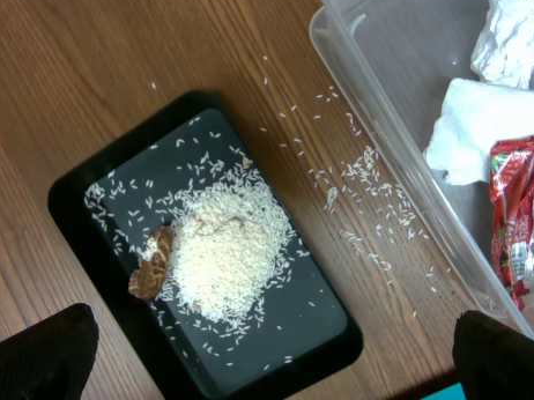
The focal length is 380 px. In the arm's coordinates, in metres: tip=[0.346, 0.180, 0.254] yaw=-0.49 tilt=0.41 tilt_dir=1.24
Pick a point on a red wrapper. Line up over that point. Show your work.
Red wrapper: at (524, 158)
Spot straight below the gripper: (295, 214)
Error right in the image ≈ 0.183 m
Error up in the image ≈ 0.052 m
Image right, in the arm's axes = (cos(yaw), sin(yaw)) = (cos(-0.49), sin(-0.49)) = (0.882, -0.471)
Image up, in the arm's axes = (-sin(yaw), cos(yaw)) = (0.471, 0.882)
Move = error right * image right + error up * image up = 0.183 * (0.882, -0.471) + 0.052 * (0.471, 0.882) = (0.186, -0.040) m
Target = tip + move = (0.346, 0.180) + (0.186, -0.040) = (0.532, 0.140) m
Length of the move = sqrt(0.186^2 + (-0.040)^2) = 0.190 m
Lined up before the move (within 0.02 m)? 0.190 >= 0.02, so no
